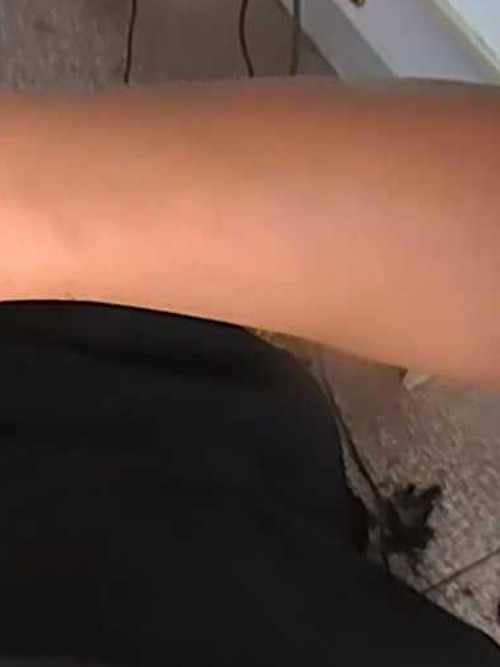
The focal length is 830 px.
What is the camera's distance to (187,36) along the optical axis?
1878mm

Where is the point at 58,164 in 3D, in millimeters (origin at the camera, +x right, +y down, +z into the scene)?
(-41, -36, 178)

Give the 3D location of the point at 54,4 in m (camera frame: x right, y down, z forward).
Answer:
(-0.419, -0.697, 1.809)

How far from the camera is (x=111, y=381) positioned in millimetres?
633

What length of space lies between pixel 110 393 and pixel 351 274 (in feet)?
1.245

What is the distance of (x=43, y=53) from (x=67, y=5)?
0.127m

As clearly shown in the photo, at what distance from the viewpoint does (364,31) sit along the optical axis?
96.1 cm

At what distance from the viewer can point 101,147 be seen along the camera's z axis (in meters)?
0.180

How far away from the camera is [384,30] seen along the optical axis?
3.057ft

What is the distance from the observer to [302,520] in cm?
75.1

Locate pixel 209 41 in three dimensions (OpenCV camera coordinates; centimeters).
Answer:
(-9.2, -63.5, 187.2)

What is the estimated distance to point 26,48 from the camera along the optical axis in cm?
177.3

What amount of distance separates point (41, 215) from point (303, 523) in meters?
0.612

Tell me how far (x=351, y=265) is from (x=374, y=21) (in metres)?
0.735

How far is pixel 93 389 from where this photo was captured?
62.2 cm

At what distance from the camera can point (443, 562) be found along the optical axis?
4.239 feet
